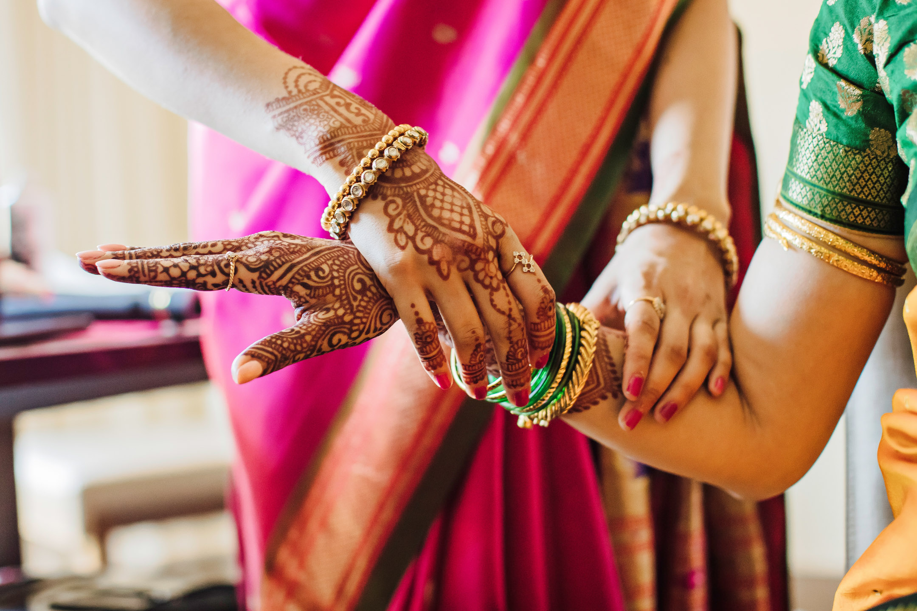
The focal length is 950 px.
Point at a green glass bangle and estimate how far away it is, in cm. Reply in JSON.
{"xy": [547, 369], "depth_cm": 54.9}
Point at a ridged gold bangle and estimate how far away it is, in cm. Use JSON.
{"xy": [824, 253], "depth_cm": 54.5}
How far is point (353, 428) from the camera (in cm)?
67.4
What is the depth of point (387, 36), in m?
0.67
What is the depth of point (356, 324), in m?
0.47
